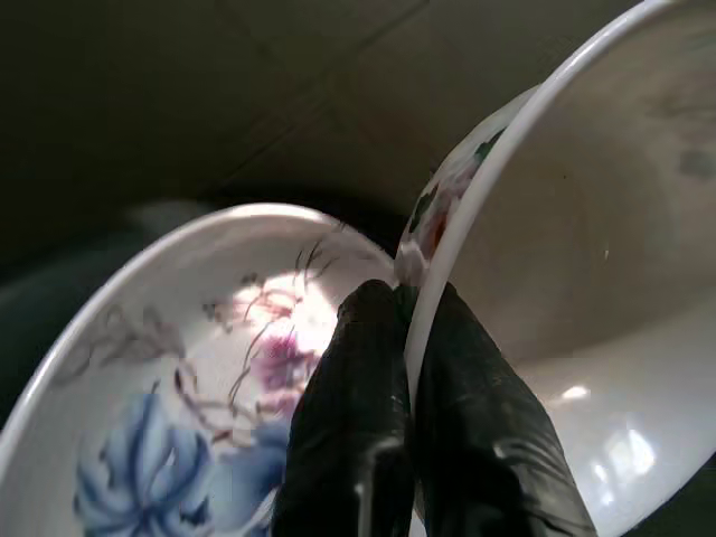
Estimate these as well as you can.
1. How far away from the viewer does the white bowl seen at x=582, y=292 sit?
It's about 14.5 centimeters away.
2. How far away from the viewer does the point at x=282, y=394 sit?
It's about 17.5 centimeters away.
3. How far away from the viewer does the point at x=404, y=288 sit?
It's about 7.9 centimeters away.
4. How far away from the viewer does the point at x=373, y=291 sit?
It's about 7.8 centimeters away.
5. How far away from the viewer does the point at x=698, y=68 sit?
It's about 9.5 centimeters away.
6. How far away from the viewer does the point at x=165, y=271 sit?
It's about 14.6 centimeters away.
